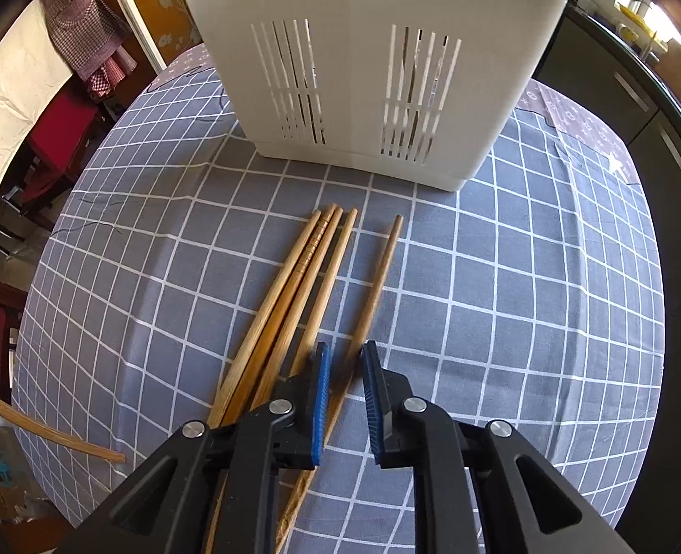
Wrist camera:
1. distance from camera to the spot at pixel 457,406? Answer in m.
Roughly 0.117 m.
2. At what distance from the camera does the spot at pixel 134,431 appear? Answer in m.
Roughly 0.116 m.
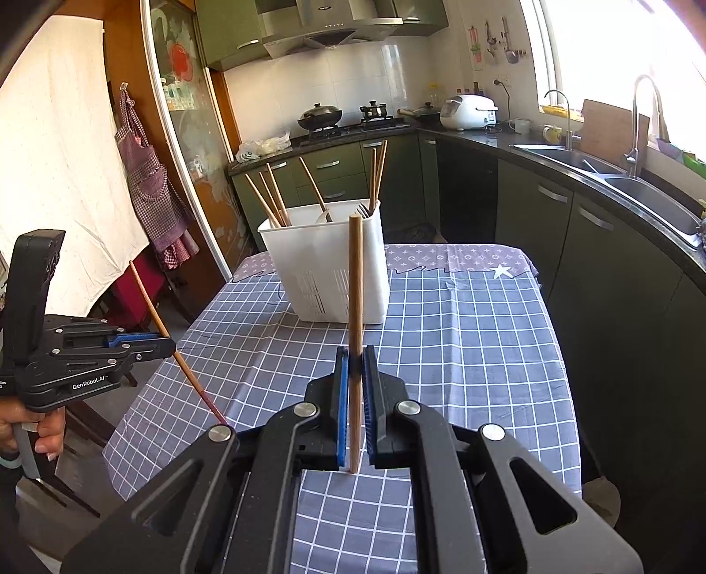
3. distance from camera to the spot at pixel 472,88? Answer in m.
Roughly 1.361 m.
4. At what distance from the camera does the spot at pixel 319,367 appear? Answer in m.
Roughly 0.331 m.
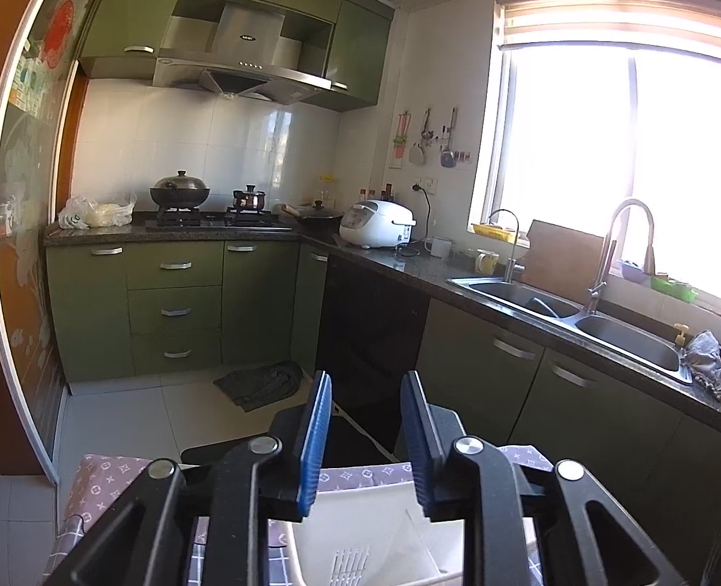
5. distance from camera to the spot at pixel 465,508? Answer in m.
Roughly 0.061 m.
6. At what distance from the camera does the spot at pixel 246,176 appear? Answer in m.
Roughly 1.928 m.
